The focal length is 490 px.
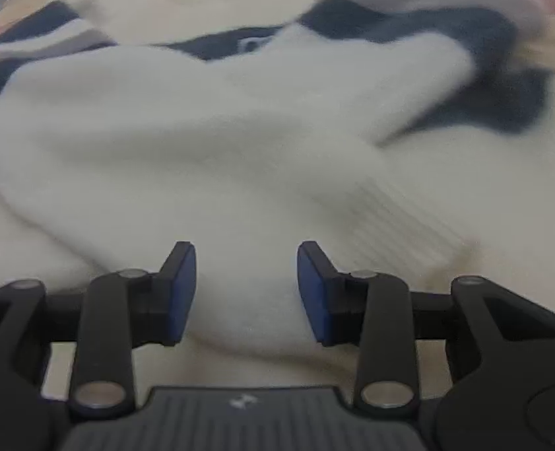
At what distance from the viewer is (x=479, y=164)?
0.699 feet

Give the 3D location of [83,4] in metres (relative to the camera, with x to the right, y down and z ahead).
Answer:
(-0.218, -0.241, 0.474)

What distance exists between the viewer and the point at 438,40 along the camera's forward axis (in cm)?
23.6

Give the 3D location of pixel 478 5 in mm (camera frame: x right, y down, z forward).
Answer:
(119, -121, 244)

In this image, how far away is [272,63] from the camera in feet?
0.957

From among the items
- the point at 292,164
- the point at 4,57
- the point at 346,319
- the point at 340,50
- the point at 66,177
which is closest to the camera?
the point at 346,319

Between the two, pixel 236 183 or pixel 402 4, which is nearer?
pixel 236 183

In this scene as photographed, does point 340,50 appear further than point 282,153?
Yes

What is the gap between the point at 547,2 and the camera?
343mm

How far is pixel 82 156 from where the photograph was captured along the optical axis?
0.812 feet

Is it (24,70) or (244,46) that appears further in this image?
(244,46)

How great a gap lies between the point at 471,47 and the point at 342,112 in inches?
3.03

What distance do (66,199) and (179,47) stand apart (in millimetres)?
196

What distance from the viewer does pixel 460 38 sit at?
0.230m

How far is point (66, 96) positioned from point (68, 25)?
16.8cm

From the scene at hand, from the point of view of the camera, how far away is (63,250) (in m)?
0.216

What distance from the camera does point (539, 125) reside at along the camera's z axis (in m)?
0.217

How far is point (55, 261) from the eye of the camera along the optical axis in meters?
0.210

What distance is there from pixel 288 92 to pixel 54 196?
0.453 feet

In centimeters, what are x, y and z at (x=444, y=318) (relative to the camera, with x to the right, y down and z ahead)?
(3.3, 1.9, 9.2)

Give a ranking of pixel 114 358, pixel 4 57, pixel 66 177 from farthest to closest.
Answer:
pixel 4 57 > pixel 66 177 > pixel 114 358

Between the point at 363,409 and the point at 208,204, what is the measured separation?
0.162 m

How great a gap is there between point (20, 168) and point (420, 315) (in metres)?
0.245
